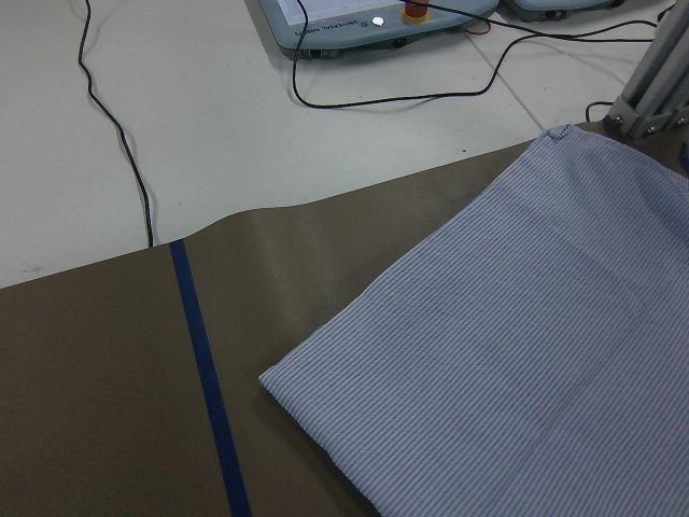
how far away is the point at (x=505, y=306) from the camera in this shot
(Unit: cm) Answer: roughly 33.2 cm
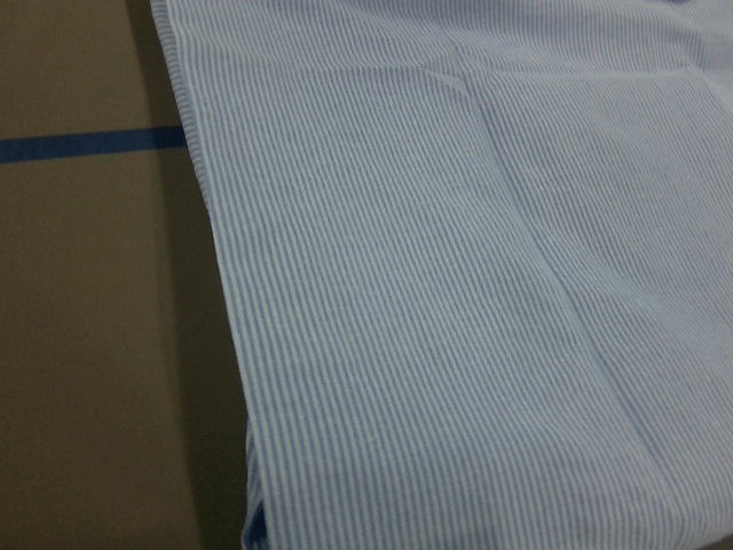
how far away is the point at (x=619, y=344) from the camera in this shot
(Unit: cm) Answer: roughly 20.7 cm
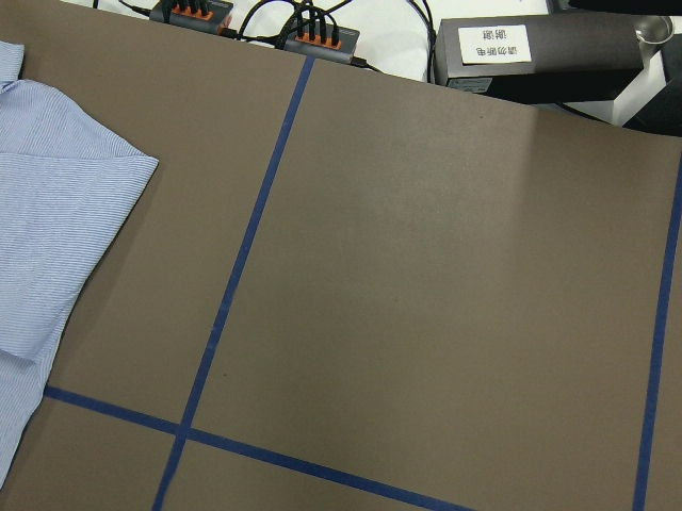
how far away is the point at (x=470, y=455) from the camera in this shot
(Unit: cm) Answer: roughly 43.4 cm
